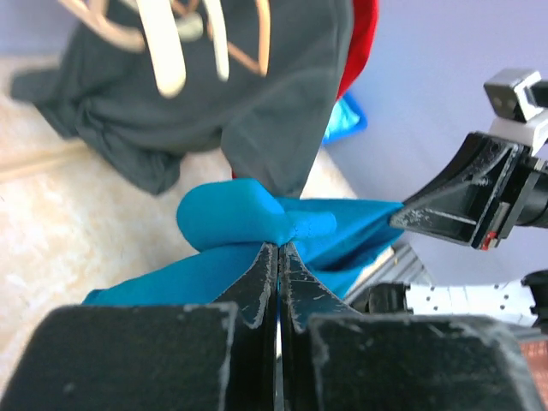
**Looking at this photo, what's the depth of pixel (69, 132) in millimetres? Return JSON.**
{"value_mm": 577}

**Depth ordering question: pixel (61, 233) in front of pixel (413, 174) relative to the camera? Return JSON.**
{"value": true}

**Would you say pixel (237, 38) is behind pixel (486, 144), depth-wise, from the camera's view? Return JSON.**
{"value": true}

